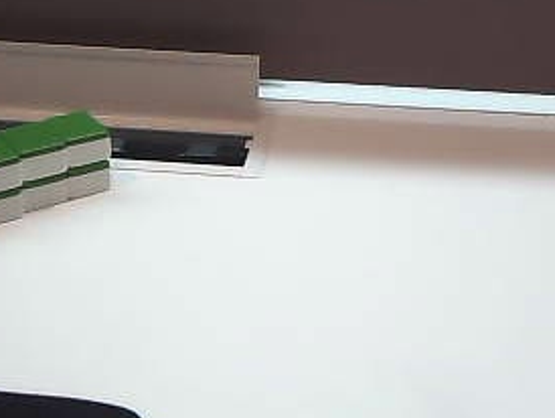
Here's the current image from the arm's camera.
Is the distance from the camera to the point at x=472, y=98 smaller than the distance from the camera to the point at x=173, y=254? Write 1 for yes and 0 for no. -> 0
camera-to-point at x=106, y=145 minus camera-to-point at x=446, y=317? -> 11.4 cm
Roughly how far is the point at x=94, y=214 from the point at x=446, y=317 in the actual scene? -> 24.6 cm
